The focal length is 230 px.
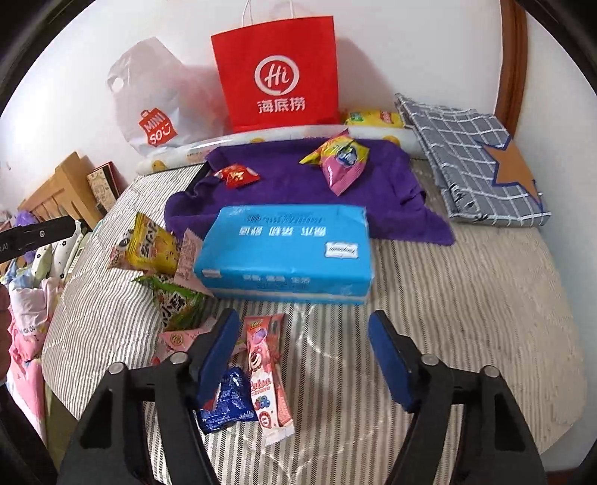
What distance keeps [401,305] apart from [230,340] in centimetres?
17.6

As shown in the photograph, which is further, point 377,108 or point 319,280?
point 377,108

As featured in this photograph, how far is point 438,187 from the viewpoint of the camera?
0.976 ft

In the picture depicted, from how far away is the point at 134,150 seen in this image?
56.5 cm

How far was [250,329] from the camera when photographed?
0.194 m

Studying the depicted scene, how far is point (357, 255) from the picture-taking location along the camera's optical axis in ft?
0.599

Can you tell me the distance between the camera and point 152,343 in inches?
7.87

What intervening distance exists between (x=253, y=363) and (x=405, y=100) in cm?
48.8

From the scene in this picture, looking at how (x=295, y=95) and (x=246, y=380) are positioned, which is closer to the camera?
(x=246, y=380)

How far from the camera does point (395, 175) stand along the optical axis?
30.7 centimetres

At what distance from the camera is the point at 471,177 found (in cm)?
27.9

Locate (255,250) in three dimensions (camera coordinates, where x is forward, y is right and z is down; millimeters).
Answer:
(193, -41, -3)

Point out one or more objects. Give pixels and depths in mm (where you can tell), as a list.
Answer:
- purple cloth (291, 186): 338 mm
- long pink wafer packet (267, 377): 150 mm
- printed roll (209, 146): 399 mm
- brown star (514, 163)
- small blue packet (223, 406): 148 mm

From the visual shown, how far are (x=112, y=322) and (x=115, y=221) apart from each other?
9.89 inches

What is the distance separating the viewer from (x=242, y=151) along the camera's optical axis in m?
0.393

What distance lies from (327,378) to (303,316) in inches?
2.52

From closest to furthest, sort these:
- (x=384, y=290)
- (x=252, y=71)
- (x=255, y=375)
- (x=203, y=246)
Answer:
(x=255, y=375) → (x=203, y=246) → (x=384, y=290) → (x=252, y=71)

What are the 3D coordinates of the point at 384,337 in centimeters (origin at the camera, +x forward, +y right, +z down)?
(8.6, 3.4, 3.5)
